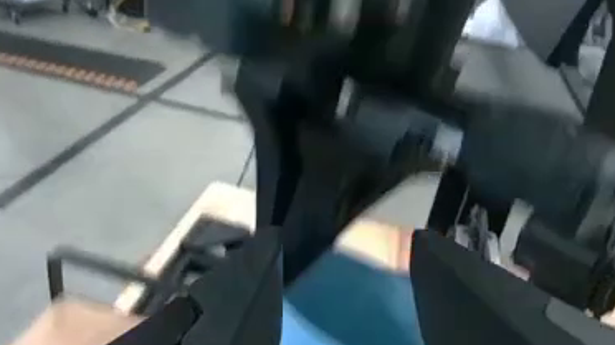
farther-by the surface at (200,131) vs the surface at (409,38): 242 cm
camera-to-surface at (559,217) distance: 13 cm
the surface at (14,132)/the surface at (114,73) closer to camera: The surface at (14,132)
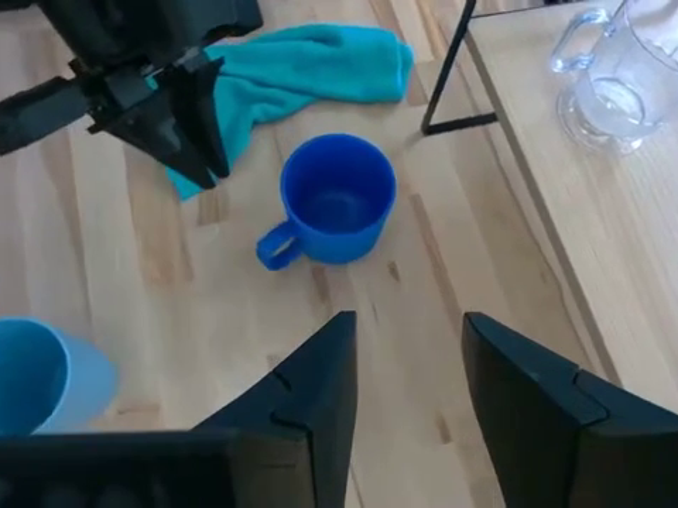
camera-to-surface at (584,346) distance: 40 cm
the surface at (60,364)/the surface at (513,103) closer to camera: The surface at (513,103)
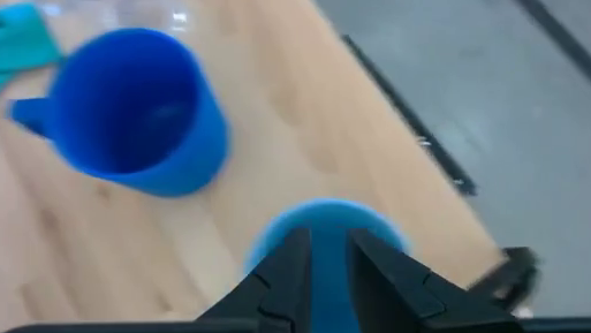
camera-to-surface at (342,173) distance: 28 cm
the surface at (66,279)/the surface at (204,17) closer to camera: The surface at (204,17)
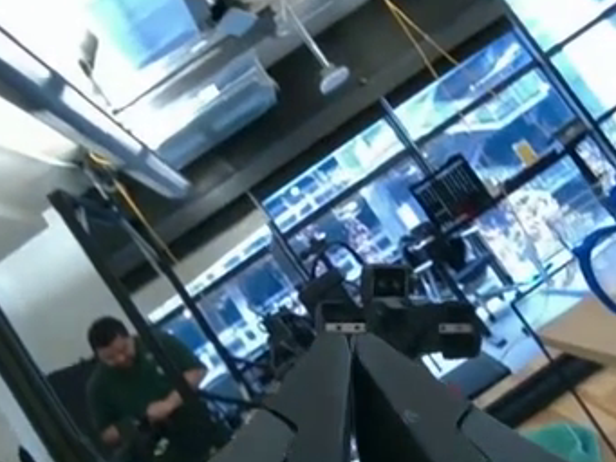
camera-to-surface at (457,249) distance: 440 cm
the surface at (289,264)/the surface at (78,103) closer to camera: The surface at (78,103)
